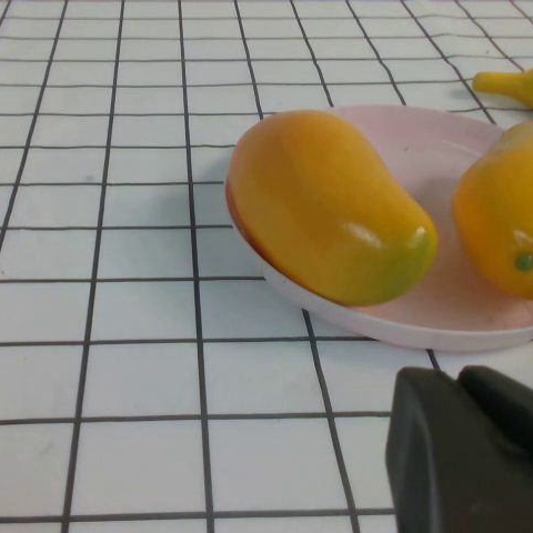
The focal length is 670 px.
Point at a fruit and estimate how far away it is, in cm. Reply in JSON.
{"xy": [318, 202], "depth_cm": 26.7}
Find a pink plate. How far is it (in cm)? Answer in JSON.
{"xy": [453, 311], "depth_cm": 29.7}
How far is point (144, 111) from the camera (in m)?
0.438
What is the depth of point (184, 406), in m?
0.261
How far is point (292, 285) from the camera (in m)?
0.283
